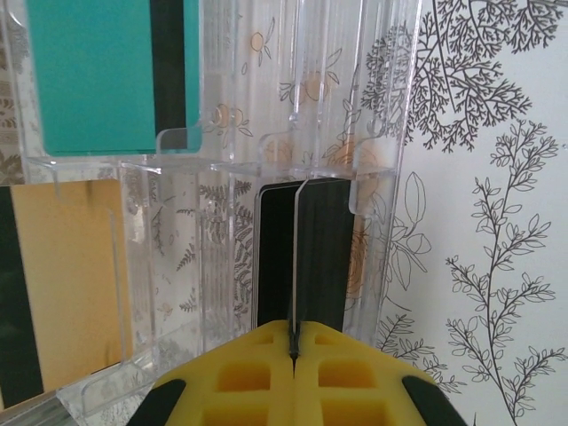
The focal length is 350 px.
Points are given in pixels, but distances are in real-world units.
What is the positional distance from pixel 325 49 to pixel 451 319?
0.414ft

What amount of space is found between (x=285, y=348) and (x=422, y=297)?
0.301 ft

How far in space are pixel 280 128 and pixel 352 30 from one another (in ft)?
0.18

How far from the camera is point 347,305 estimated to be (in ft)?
0.55

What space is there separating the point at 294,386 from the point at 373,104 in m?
0.12

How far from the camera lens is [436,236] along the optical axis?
0.452 feet

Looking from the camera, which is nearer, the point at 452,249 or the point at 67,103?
the point at 67,103

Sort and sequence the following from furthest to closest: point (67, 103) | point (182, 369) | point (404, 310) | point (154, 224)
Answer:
point (154, 224) → point (404, 310) → point (67, 103) → point (182, 369)

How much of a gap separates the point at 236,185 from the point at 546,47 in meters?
0.15

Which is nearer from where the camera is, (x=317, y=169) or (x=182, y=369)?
(x=182, y=369)

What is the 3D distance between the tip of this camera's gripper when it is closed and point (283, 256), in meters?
0.04

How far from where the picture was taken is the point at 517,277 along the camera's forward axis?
0.12 meters

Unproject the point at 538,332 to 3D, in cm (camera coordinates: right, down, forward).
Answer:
(9.0, 4.3, 12.3)

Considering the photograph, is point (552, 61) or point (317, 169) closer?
point (552, 61)

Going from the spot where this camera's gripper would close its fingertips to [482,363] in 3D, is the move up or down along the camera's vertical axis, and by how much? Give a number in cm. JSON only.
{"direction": "down", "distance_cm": 2.5}

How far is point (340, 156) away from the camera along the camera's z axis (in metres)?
0.16

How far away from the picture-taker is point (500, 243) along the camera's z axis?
0.409ft

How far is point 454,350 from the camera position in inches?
5.57

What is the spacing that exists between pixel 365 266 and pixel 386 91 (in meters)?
0.08

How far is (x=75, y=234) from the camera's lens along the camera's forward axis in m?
0.13

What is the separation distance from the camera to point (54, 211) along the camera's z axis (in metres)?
0.13

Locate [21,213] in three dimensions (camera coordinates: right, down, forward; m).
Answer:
(-0.093, 0.000, 0.119)

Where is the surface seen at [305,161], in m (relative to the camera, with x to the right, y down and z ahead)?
(0.009, -0.025, 0.167)

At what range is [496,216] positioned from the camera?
0.12 meters

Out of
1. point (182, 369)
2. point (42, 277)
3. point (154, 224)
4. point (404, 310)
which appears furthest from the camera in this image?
point (154, 224)

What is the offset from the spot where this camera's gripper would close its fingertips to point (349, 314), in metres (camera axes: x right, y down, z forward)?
(0.028, 0.015, 0.074)

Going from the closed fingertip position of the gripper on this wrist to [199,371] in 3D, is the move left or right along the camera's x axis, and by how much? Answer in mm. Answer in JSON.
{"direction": "left", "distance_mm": 19}
